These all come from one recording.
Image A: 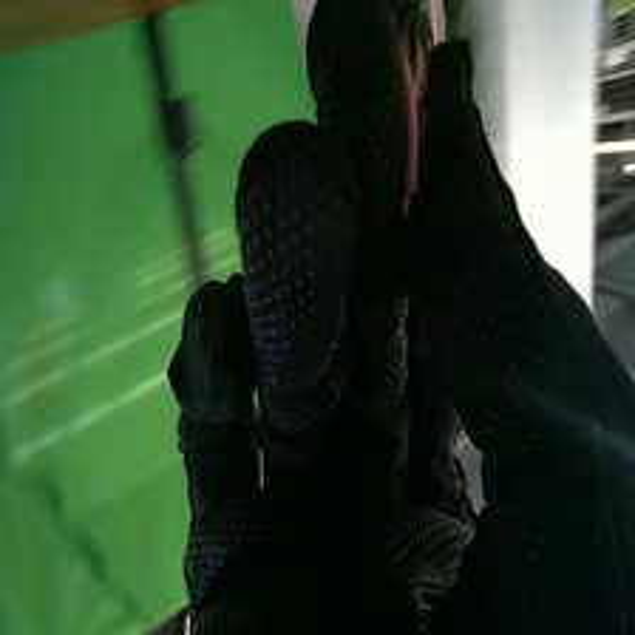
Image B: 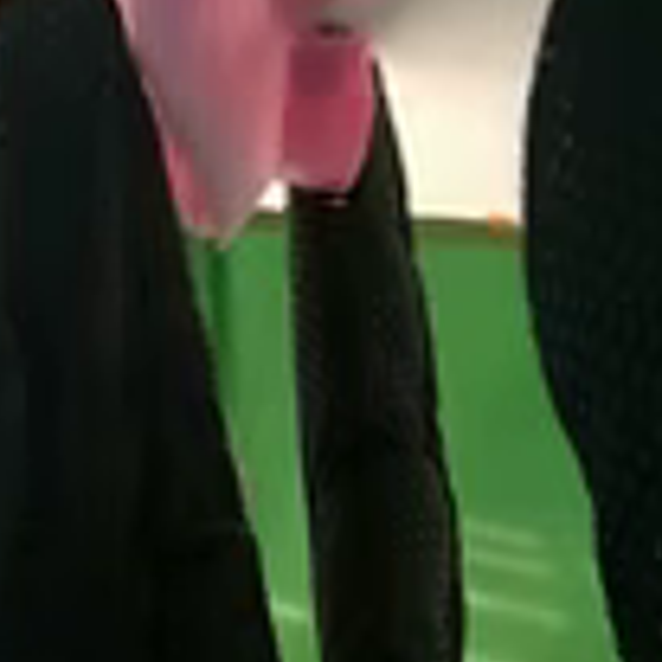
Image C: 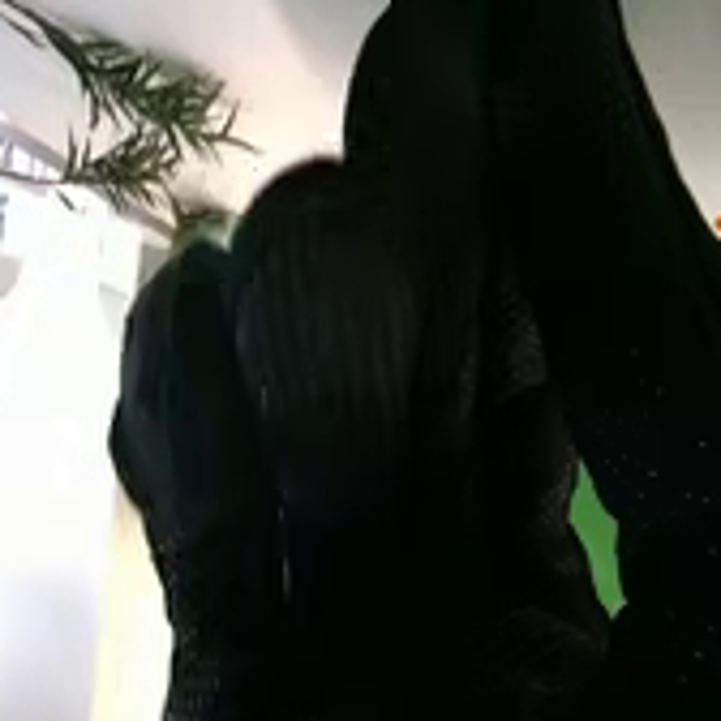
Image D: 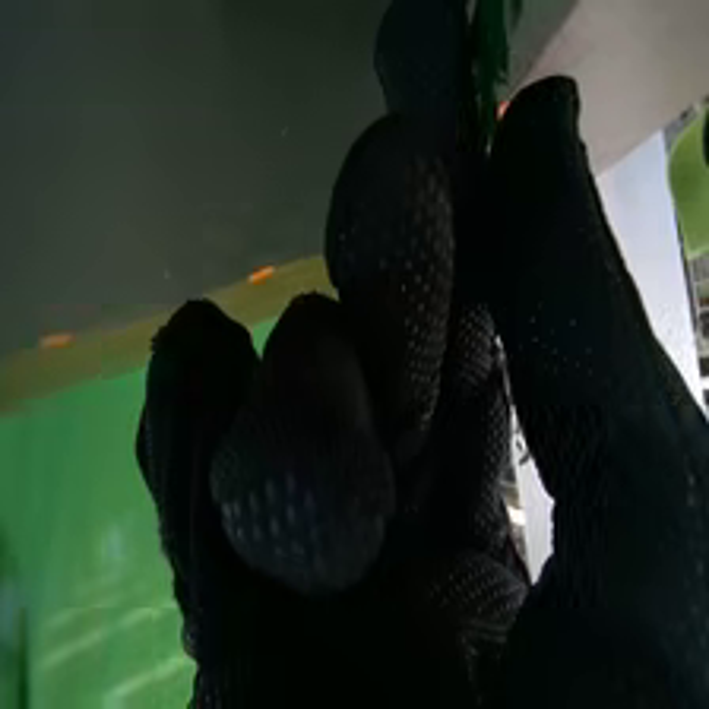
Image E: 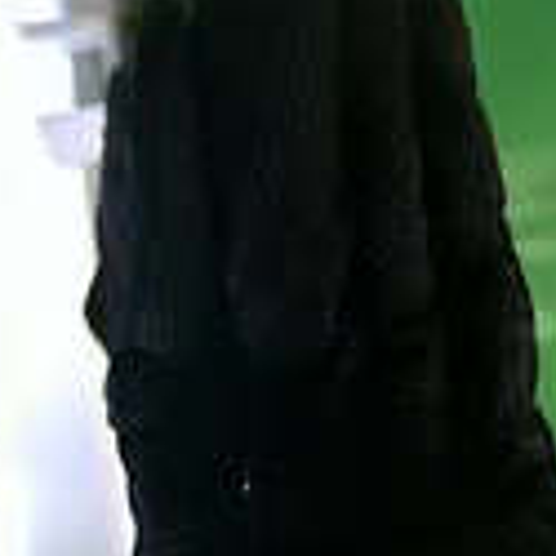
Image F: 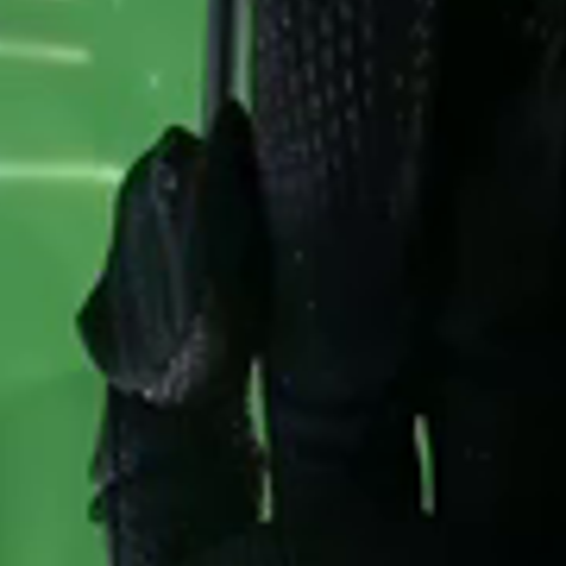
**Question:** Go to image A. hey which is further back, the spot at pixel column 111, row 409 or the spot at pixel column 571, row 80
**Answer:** The spot at pixel column 571, row 80.

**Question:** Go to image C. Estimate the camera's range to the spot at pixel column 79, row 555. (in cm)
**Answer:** Approx. 289.4 cm.

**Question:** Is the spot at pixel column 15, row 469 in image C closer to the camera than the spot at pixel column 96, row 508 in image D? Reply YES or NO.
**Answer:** NO.

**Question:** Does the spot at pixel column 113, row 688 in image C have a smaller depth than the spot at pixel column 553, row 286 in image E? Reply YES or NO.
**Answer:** NO.

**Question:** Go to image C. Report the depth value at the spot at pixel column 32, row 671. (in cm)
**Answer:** Approx. 291.7 cm.

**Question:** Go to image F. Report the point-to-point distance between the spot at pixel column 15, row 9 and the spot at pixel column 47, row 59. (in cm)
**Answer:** Approx. 6.0 cm.

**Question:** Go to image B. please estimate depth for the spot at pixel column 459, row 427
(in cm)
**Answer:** Approx. 115.4 cm.

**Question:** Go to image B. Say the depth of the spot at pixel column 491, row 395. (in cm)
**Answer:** Approx. 115.2 cm.

